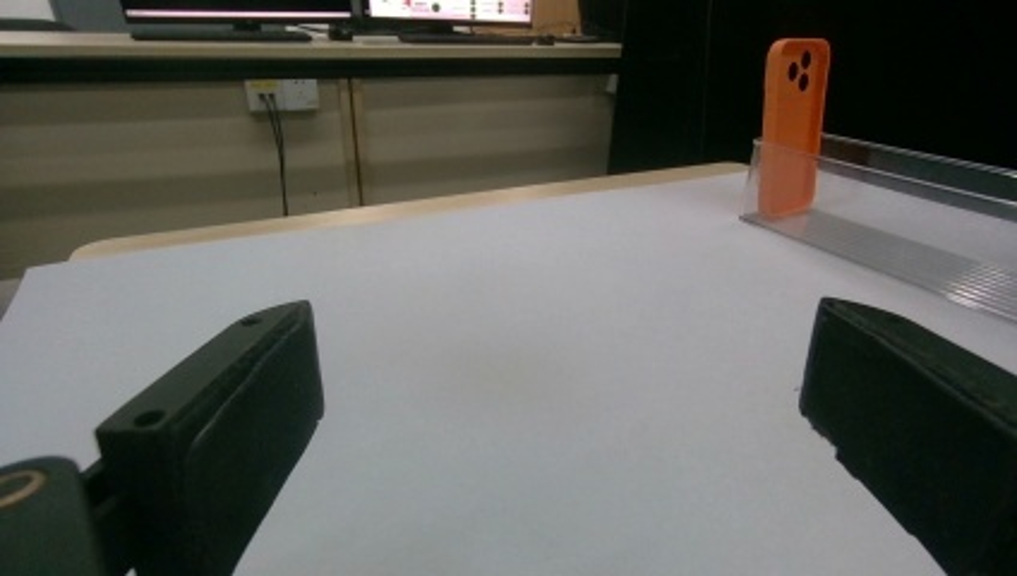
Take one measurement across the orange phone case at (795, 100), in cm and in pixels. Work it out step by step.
Actual size ≈ 14.8 cm
Endpoints: (789, 211), (799, 38)
Size in pixels = sqrt((799 - 789)^2 + (211 - 38)^2) = 173 px
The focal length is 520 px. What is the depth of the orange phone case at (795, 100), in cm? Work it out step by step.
Distance from the camera = focal length * actual size / size in pixels = 520 * 14.8 / 173 = 44.5 cm
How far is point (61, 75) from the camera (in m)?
1.066
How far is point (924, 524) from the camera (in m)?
0.070
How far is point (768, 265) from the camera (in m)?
0.402
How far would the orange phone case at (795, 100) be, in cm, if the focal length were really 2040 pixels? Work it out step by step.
Distance from the camera = focal length * actual size / size in pixels = 2040 * 14.8 / 173 = 174.5 cm
